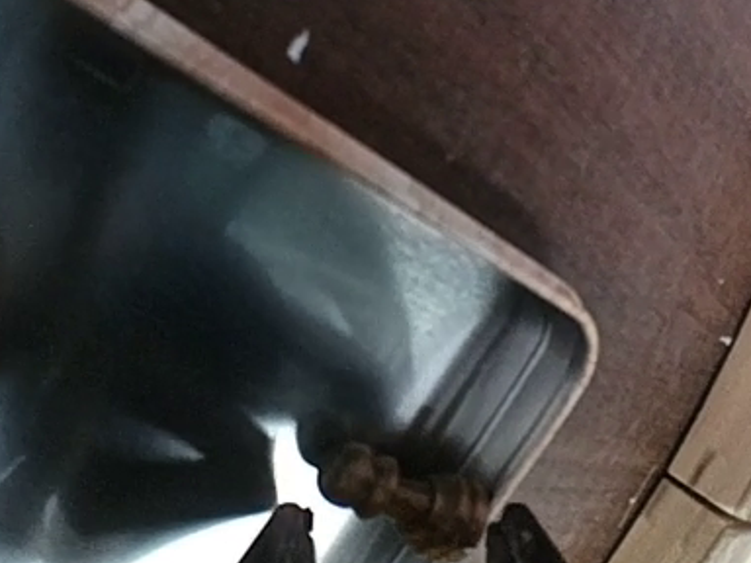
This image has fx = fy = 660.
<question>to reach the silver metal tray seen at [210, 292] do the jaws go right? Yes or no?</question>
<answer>no</answer>
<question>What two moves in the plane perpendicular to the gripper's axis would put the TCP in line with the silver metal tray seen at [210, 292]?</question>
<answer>You'd move 2.6 cm left and 3.9 cm up.</answer>
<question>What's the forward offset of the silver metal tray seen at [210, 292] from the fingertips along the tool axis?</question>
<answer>I'd say 0.9 cm.</answer>
